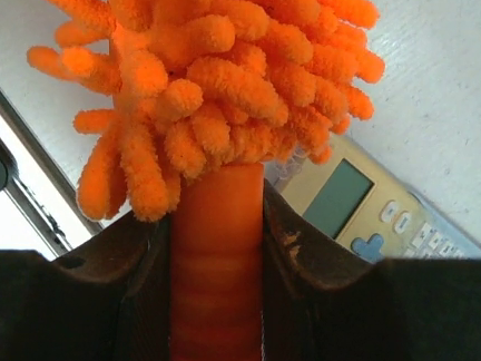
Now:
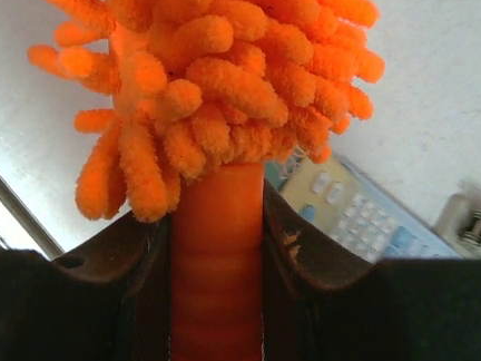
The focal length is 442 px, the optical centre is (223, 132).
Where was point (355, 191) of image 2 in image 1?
[424, 220]
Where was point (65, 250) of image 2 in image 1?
hidden
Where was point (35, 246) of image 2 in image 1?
hidden
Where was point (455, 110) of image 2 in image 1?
out of view
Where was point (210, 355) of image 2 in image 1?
moved
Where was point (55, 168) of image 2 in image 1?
hidden
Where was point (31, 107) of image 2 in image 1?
hidden
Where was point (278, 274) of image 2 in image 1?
on the gripper
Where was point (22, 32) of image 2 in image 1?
hidden
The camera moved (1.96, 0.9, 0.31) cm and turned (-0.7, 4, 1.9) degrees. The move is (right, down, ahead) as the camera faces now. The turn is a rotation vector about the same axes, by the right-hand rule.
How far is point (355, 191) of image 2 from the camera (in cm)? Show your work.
Same point in image 1: (424, 220)
Lens distortion: small
Without the rotation = (424, 220) rotated by (0.7, -4, -1.9) degrees = (390, 206)
Shift in x = 390 - 355 = 35 px
Pixels from centre = 390 - 223 = 167 px
Depth = (focal length * move right - pixels from centre * move ahead) / shift = (442 * 1.96 - 167 * 0.31) / 35 = (866.32 - 51.77) / 35 = 814.55 / 35 = 23.3 cm
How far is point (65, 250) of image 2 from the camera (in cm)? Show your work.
Same point in image 1: hidden, so can't triangulate
Estimated depth: about 20.5 cm
